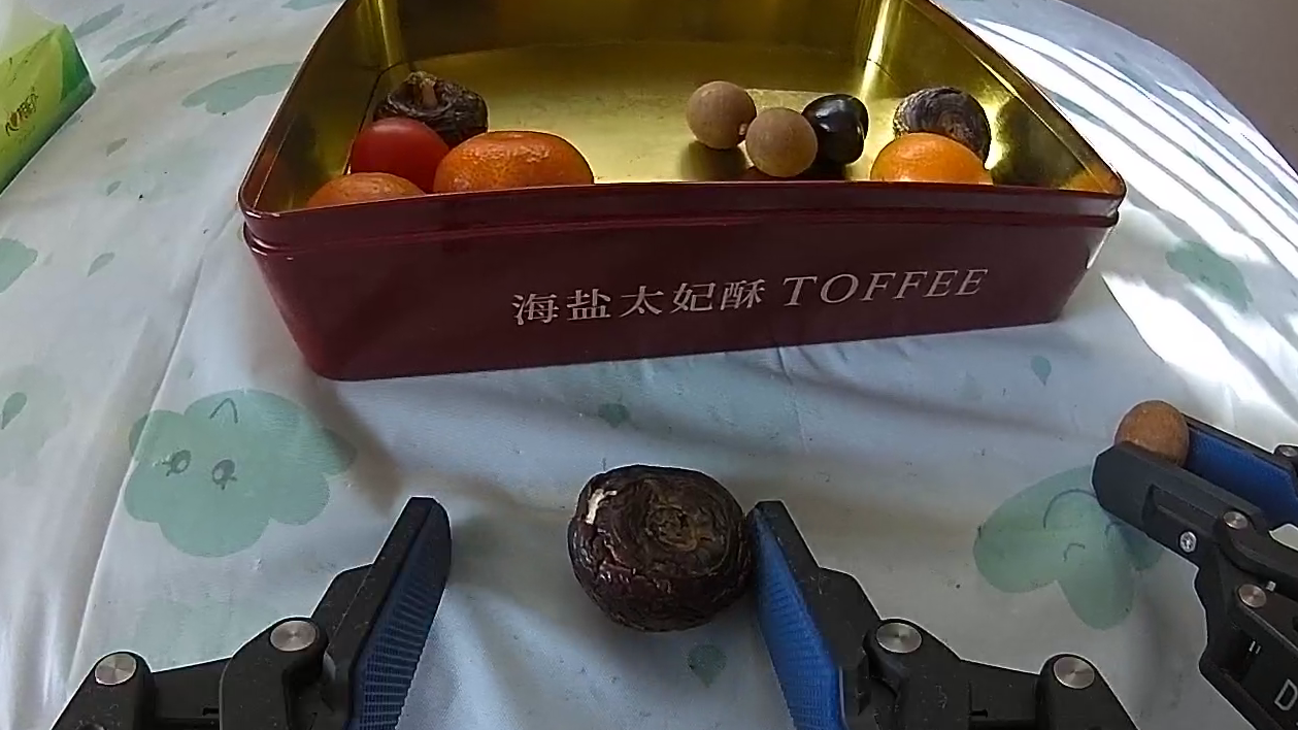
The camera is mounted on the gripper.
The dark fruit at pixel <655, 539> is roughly 32 mm across.
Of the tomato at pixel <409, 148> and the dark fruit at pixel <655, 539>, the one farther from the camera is the tomato.
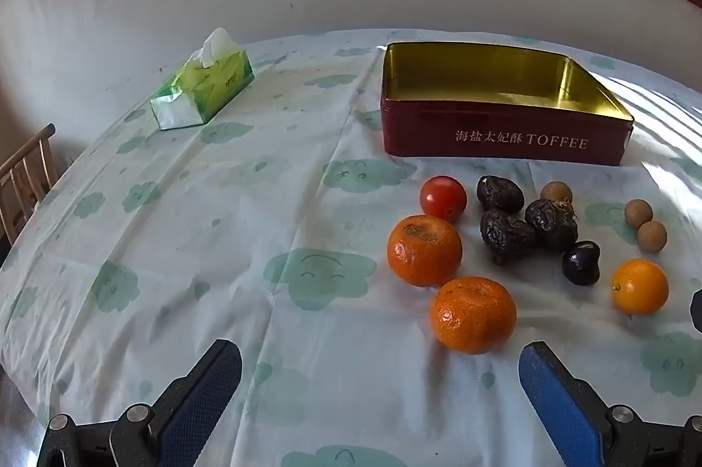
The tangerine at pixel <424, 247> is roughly 41 mm across.
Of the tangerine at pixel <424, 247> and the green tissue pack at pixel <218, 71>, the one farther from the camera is the green tissue pack.
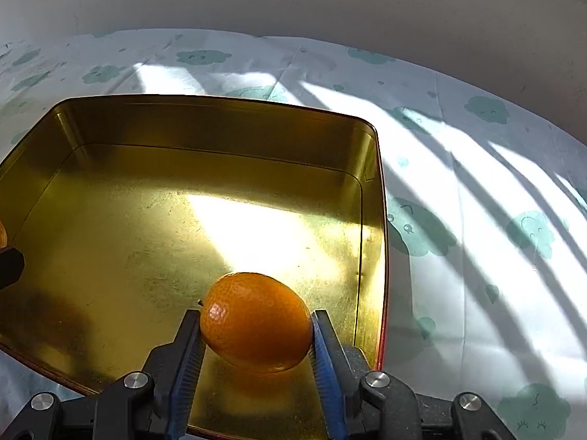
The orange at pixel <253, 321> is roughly 39 mm across.
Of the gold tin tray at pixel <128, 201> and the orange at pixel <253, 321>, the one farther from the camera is the gold tin tray.
